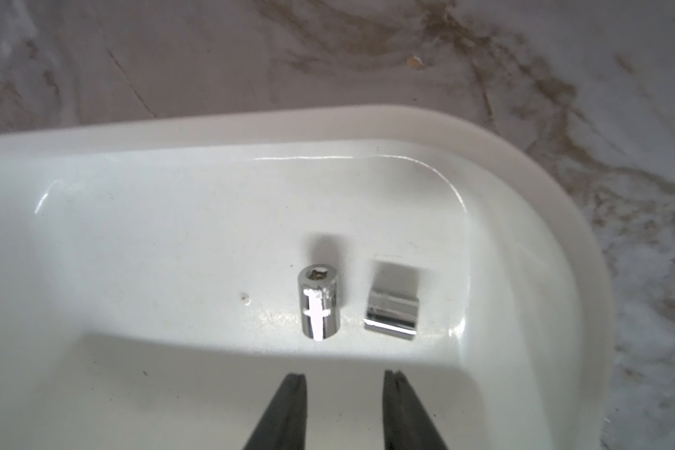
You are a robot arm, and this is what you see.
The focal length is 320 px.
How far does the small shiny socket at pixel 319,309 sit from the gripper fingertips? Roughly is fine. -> Approx. 0.06 m.
